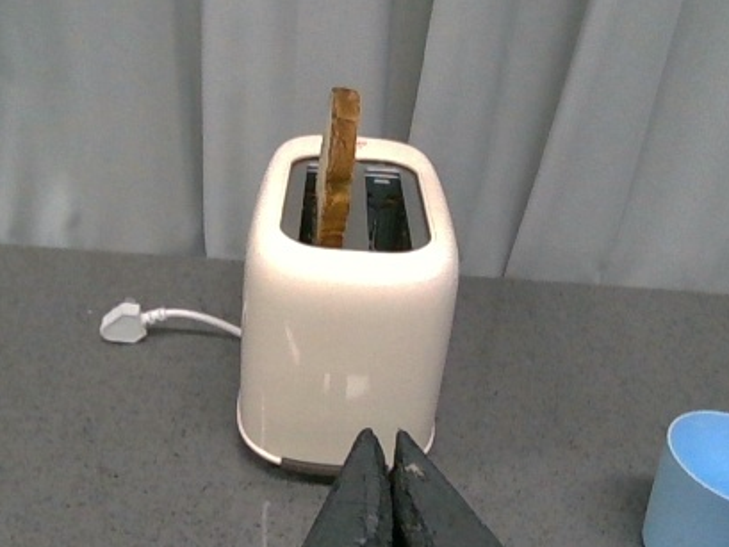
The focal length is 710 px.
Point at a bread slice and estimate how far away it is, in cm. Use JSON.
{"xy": [339, 143], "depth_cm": 38.8}
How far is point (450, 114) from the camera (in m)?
0.635
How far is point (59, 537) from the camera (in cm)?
42.7
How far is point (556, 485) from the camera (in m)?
0.486
